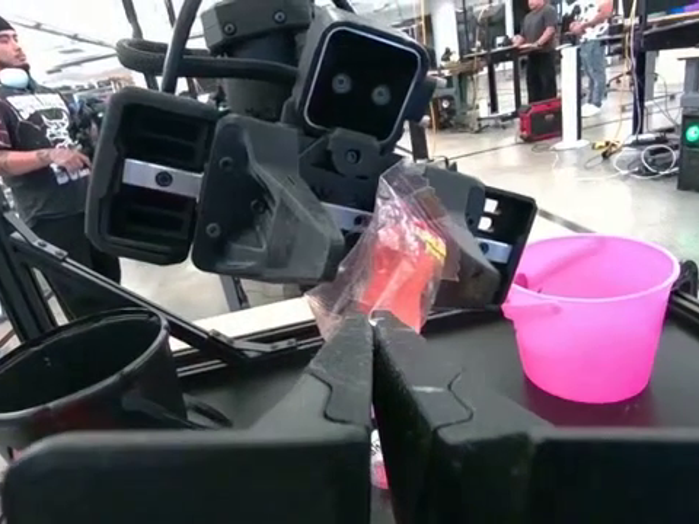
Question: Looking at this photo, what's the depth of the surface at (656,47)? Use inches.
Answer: about 132.9 in

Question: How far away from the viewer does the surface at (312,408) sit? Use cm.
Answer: about 6.3 cm

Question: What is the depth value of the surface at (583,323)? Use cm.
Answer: about 40.0 cm

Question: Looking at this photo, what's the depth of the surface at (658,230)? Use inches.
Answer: about 105.3 in

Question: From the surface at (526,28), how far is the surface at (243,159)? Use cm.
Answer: about 524.9 cm

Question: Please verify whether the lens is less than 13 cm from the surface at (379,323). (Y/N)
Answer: Y

